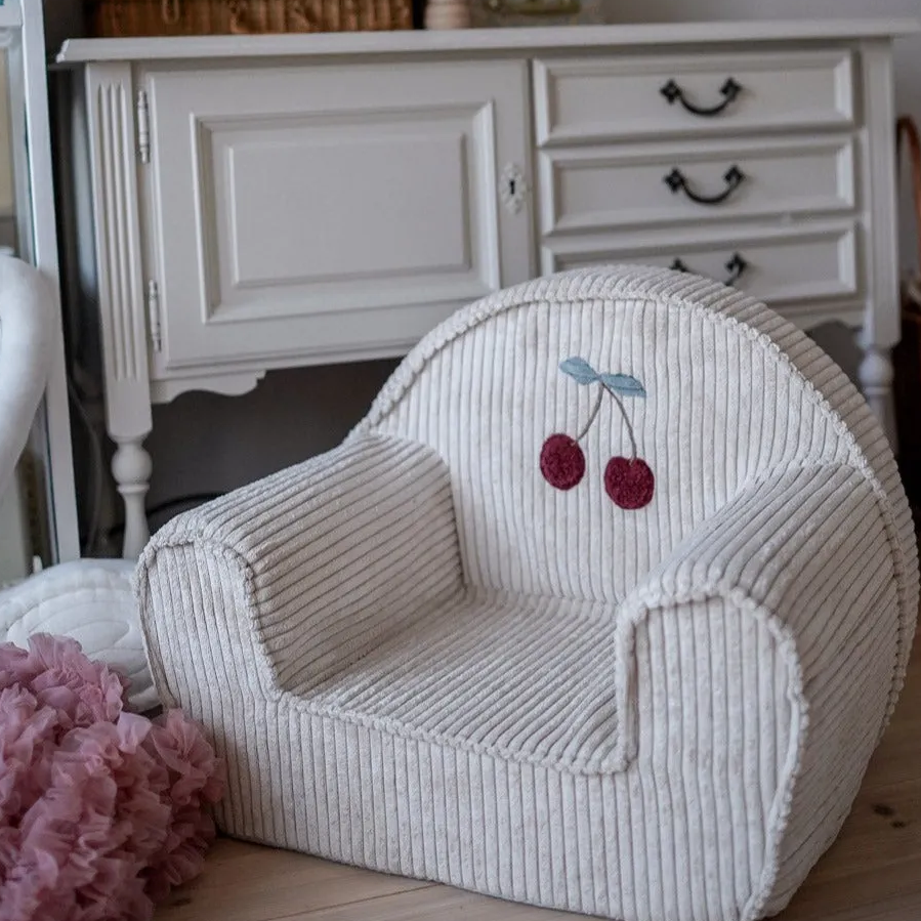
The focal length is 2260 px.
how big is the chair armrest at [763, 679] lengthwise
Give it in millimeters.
About 338mm.
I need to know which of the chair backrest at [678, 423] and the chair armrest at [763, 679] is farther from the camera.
The chair backrest is the farther one.
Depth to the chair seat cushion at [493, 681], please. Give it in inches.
73.8in.
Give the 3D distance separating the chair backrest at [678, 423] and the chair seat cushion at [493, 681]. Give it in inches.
Close to 11.3in.
